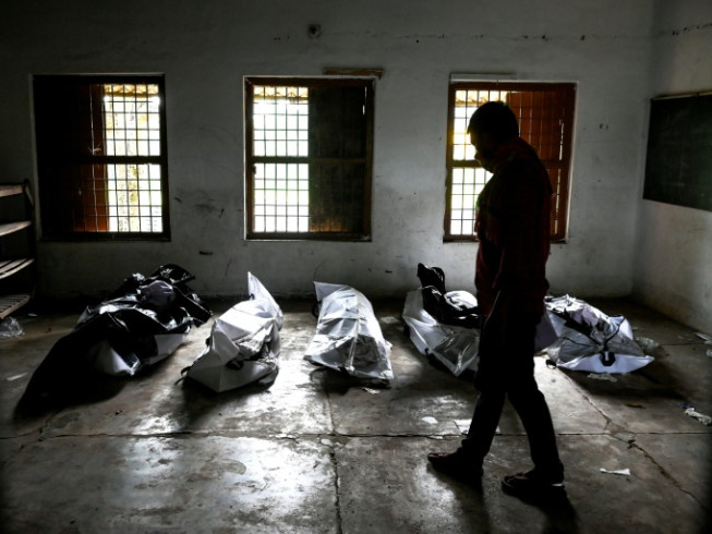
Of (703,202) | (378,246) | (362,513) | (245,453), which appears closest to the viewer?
(362,513)

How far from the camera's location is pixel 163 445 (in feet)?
9.79

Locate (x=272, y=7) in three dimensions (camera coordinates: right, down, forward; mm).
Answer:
(-761, -2354, 5471)

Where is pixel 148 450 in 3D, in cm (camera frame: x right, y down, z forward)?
(-101, 89, 292)

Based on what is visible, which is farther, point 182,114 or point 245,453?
point 182,114

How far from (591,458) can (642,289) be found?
345 cm

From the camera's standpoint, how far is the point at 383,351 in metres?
4.05

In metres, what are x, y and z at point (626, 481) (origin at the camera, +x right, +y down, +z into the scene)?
(1.21, 0.96, 2.75)

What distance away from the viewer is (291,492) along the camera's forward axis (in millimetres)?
2578

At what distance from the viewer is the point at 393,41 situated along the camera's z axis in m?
5.59

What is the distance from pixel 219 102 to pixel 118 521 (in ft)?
13.5

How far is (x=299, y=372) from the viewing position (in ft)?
13.2

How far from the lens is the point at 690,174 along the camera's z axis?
202 inches

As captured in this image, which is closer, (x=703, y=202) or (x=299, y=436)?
(x=299, y=436)

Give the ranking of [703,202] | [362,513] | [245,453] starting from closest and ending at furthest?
[362,513] → [245,453] → [703,202]

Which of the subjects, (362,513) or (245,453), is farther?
(245,453)

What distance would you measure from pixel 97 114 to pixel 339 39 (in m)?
2.35

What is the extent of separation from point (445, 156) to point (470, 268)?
112 cm

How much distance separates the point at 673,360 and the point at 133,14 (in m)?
5.28

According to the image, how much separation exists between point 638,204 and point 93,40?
5.36 m

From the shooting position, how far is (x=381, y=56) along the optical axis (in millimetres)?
5597

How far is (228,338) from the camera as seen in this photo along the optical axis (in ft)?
12.3

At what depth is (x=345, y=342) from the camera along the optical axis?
4.04 meters
